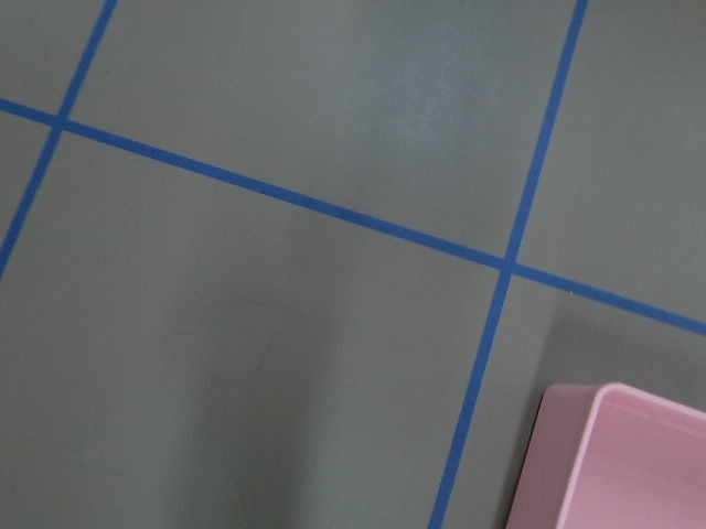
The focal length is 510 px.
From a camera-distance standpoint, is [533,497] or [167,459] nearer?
[533,497]

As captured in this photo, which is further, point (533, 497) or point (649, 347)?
point (649, 347)

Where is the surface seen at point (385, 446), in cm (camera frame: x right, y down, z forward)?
(2.5, 14.7, 40.6)

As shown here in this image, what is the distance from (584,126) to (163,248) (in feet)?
1.224

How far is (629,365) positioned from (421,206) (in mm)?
214

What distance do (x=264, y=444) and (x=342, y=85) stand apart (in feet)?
1.008

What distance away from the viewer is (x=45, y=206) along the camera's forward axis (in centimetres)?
42.6

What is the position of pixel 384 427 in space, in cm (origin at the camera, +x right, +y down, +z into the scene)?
(2.4, 13.2, 40.8)

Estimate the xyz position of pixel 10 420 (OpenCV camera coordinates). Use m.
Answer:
(-0.274, 0.126, 0.404)

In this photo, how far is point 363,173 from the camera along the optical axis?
0.433 m

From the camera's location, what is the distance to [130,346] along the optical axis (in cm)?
41.3

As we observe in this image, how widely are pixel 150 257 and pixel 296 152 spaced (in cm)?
14.9

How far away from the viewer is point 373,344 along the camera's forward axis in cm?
41.6

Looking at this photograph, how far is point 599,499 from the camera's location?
40.1 cm

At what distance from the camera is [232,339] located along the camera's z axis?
415 mm

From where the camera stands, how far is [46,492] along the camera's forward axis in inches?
15.69

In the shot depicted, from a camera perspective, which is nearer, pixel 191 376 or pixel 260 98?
pixel 191 376

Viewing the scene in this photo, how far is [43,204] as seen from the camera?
0.426m

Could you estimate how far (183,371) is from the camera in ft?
1.349

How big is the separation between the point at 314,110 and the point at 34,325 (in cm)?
29.1

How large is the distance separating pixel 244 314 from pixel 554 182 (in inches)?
11.18
